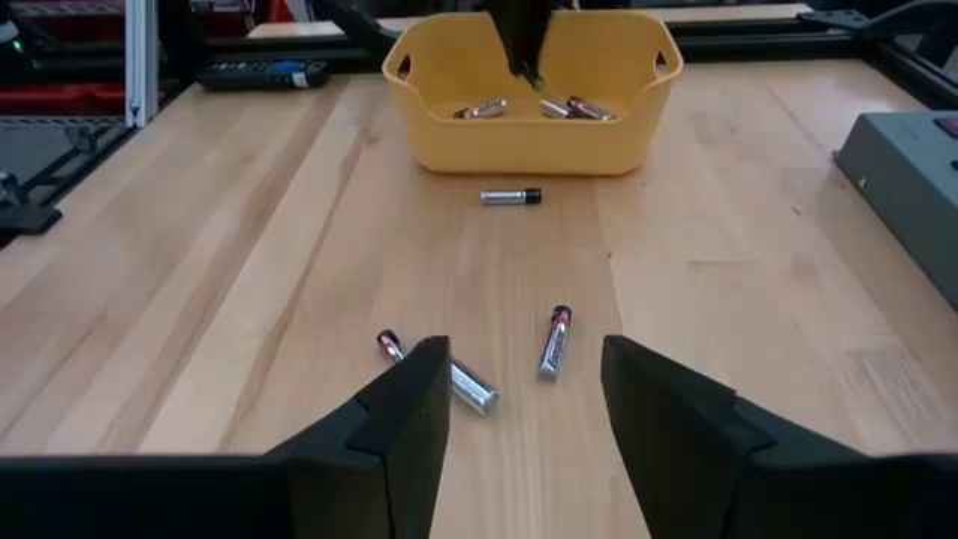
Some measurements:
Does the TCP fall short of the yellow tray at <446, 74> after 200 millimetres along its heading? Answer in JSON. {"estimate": true}
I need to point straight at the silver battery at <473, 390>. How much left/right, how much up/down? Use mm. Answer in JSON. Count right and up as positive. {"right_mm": -15, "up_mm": -76}
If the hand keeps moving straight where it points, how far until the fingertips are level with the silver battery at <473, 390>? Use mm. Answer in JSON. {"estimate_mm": 99}
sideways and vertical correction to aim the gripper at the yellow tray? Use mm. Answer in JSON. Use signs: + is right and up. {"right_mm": -43, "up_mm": 70}
